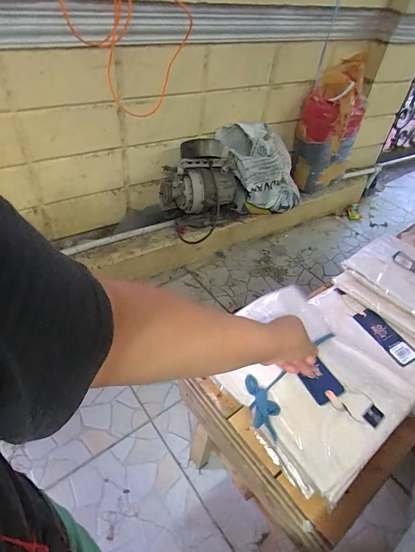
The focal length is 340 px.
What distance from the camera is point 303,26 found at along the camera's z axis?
3.723ft

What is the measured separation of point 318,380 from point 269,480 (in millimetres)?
150

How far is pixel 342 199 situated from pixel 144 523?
1603 mm

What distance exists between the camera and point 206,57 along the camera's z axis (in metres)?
1.069

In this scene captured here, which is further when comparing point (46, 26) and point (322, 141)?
point (322, 141)

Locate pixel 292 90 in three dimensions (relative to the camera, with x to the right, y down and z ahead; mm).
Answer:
(336, -733, 1343)

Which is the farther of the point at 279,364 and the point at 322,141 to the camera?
the point at 322,141

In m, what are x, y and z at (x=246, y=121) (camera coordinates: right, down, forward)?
(0.157, -0.620, 1.359)

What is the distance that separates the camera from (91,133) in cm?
107.0

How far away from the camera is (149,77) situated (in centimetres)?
101.8

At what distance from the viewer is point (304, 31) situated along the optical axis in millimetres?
1160

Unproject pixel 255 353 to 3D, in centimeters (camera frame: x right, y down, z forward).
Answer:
(5.1, 8.2, 36.0)

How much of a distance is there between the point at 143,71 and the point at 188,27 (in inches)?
6.80

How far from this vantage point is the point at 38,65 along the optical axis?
90.6 cm

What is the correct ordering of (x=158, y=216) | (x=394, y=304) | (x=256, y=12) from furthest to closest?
(x=158, y=216)
(x=256, y=12)
(x=394, y=304)

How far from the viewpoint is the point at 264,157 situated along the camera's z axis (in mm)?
1216

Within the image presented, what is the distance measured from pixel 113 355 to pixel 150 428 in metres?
0.746

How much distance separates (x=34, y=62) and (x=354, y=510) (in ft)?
3.863

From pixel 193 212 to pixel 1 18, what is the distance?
776 millimetres

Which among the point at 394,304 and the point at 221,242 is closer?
the point at 394,304

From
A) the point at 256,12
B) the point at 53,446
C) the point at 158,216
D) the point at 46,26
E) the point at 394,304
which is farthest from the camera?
the point at 158,216

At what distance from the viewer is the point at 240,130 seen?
51.37 inches

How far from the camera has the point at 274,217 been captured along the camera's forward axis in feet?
5.013
